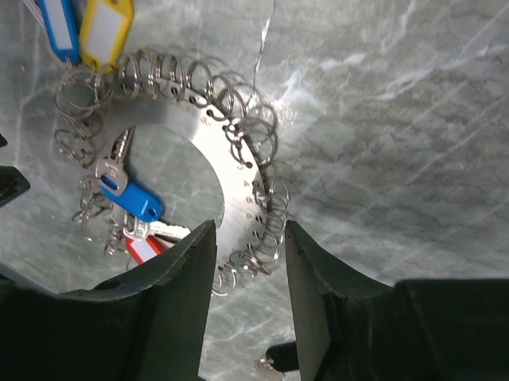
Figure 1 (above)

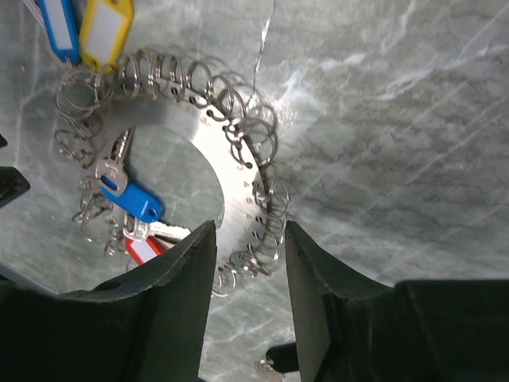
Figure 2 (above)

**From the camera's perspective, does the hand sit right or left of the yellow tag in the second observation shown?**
right

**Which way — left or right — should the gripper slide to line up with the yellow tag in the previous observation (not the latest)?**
left

